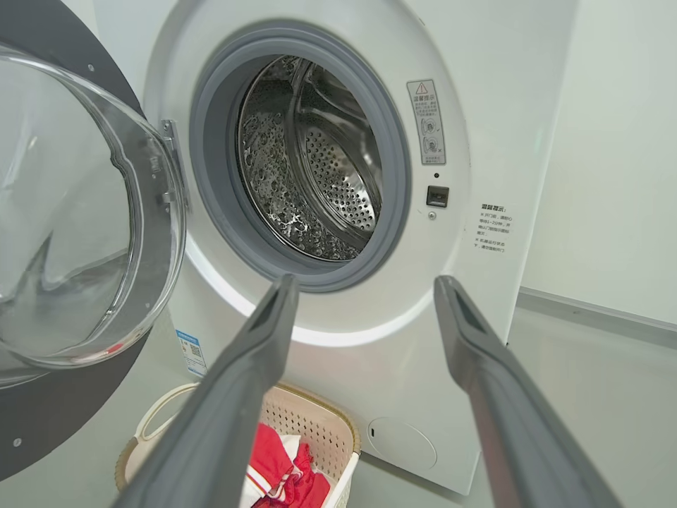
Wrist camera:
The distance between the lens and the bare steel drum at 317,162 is 830 mm.
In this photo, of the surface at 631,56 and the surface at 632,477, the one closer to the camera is the surface at 632,477.
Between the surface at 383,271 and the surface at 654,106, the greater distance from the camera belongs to the surface at 654,106.
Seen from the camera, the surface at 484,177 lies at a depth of 306 mm.
